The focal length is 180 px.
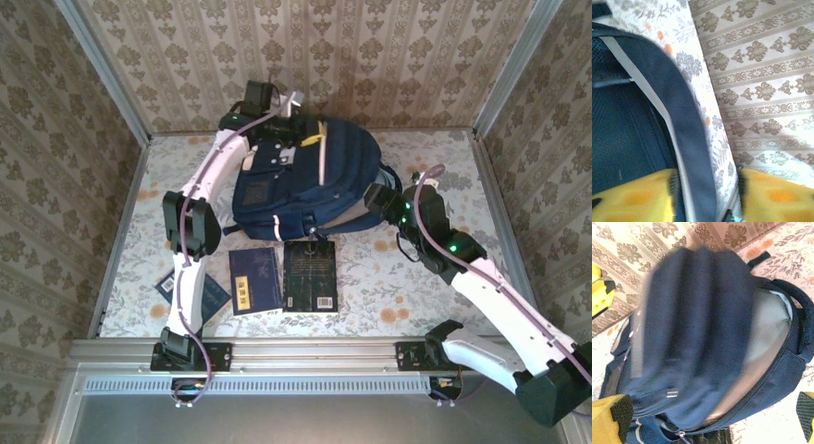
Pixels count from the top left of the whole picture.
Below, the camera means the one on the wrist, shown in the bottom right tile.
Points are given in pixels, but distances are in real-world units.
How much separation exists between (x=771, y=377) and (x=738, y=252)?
405 mm

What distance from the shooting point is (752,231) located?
49.9cm

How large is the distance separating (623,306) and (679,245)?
346 millimetres

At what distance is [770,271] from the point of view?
1.346ft

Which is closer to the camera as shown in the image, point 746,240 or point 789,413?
point 789,413

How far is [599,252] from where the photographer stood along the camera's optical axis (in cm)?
53.0

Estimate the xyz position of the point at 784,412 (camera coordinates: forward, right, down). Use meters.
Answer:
(0.276, 0.128, 0.125)

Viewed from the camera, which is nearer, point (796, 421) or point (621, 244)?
point (796, 421)

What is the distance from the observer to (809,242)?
1.258 feet

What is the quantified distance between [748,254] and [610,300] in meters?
0.370

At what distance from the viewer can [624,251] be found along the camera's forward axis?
532 millimetres

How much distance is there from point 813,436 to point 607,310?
0.795 m

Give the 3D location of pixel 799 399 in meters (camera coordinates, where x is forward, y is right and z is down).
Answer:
(0.089, 0.049, 0.034)

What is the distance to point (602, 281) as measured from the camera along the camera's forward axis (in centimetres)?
26.5

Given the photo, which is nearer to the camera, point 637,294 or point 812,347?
point 812,347

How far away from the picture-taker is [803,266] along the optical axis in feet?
1.203

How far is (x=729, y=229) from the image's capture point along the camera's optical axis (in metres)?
0.491

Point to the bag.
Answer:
(696, 328)
